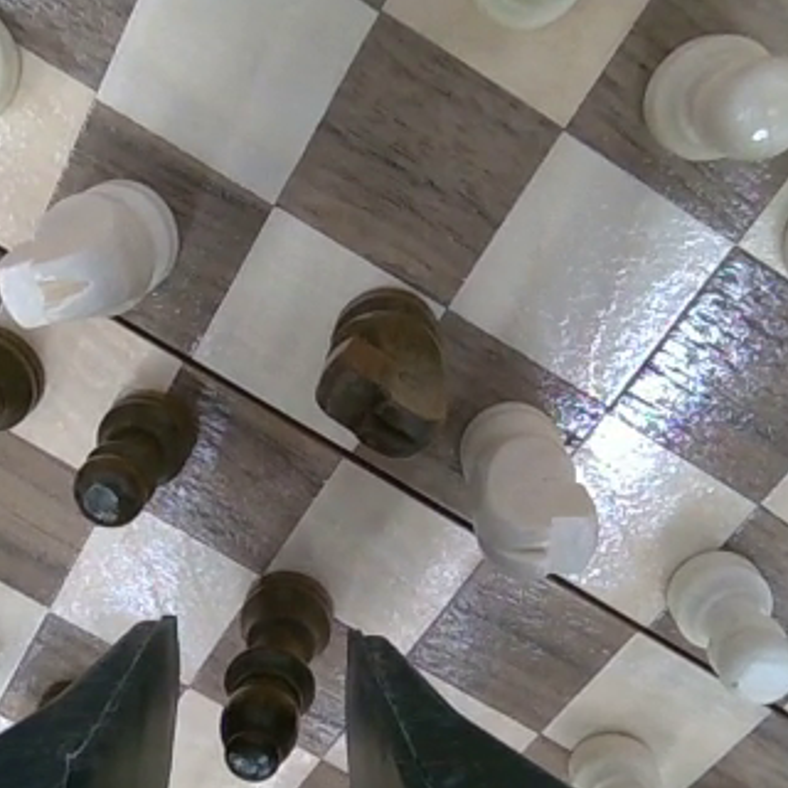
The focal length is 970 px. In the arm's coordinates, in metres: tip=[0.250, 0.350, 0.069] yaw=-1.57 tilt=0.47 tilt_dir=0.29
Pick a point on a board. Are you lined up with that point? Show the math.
Board: pixel (225, 45)
Where the gripper would land: (257, 648)
Offset right in the image ≈ -0.008 m
Offset up in the image ≈ 0.086 m
Image right, in the arm's axes = (cos(yaw), sin(yaw)) = (cos(-1.57), sin(-1.57)) = (0.001, -1.000)
Image up, in the arm's axes = (-sin(yaw), cos(yaw)) = (1.000, 0.001)
Move = offset right × image right + offset up × image up = -0.008 × (0.001, -1.000) + 0.086 × (1.000, 0.001) = (0.086, 0.008) m
Goal = tip + move = (0.250, 0.350) + (0.086, 0.008) = (0.336, 0.358) m
Length of the move = √(0.086² + 0.008²) = 0.086 m
Lined up (within 0.02 m)? 0.086 ≥ 0.02, so no
